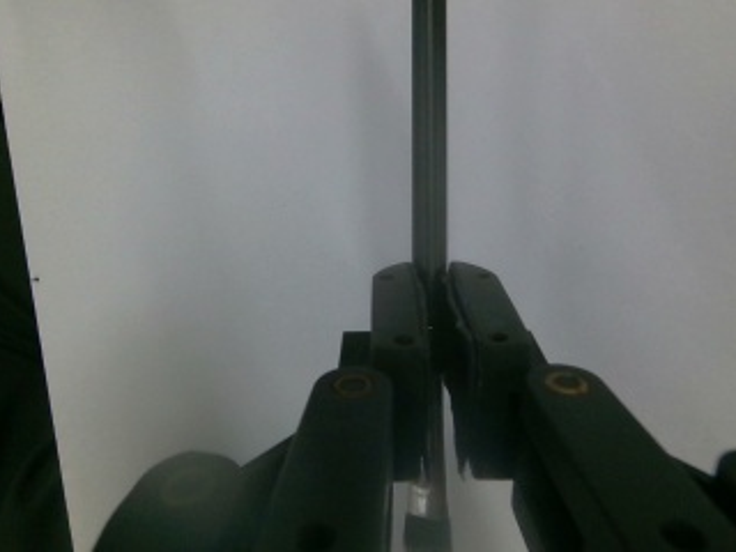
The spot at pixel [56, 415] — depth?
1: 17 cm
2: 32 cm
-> 1: 17 cm
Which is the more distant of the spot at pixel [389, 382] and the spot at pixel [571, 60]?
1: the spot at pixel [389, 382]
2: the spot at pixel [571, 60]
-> 2: the spot at pixel [571, 60]
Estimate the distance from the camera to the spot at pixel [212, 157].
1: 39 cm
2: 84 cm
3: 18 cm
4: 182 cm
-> 3: 18 cm
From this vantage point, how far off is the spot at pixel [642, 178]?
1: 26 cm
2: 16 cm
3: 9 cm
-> 2: 16 cm
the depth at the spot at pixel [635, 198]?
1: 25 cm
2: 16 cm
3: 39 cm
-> 2: 16 cm
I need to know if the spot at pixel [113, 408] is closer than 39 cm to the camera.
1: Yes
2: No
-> 1: Yes
